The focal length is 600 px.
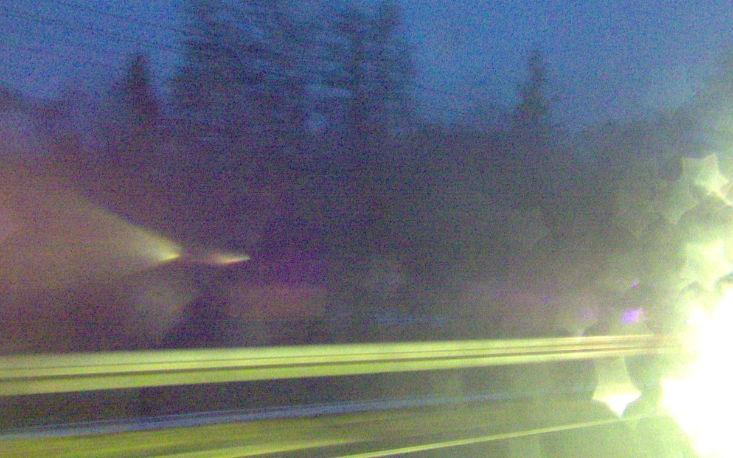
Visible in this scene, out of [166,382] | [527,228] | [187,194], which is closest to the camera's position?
[166,382]

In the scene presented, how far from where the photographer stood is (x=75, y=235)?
4517 centimetres

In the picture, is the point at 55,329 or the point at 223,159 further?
the point at 55,329

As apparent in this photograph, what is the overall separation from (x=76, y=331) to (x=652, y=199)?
1567 inches

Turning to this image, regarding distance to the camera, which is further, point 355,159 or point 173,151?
point 355,159

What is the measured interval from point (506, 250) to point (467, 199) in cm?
493

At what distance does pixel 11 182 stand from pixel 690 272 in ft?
153

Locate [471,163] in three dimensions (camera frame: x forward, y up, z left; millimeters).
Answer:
(43918, 4630, -7833)

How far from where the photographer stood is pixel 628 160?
38.2 meters

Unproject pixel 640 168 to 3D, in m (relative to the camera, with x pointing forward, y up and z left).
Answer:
(37.73, 3.85, -17.94)

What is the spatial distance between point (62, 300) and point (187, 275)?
11795 millimetres

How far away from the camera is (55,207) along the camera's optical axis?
44.5 m

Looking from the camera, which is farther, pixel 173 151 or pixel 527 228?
pixel 527 228

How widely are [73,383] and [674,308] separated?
35930 millimetres

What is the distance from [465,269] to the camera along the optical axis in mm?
40296

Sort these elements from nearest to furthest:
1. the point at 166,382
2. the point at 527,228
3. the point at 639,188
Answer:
1. the point at 166,382
2. the point at 639,188
3. the point at 527,228

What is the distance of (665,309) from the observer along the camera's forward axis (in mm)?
34162

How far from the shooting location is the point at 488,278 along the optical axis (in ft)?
138

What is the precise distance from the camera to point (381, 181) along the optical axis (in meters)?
44.4

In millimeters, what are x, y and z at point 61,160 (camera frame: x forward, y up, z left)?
(45312, 4488, 20991)

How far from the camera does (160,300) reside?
38.6 metres

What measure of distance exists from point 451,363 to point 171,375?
2.94 metres

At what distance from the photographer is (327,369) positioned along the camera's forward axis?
5979 millimetres
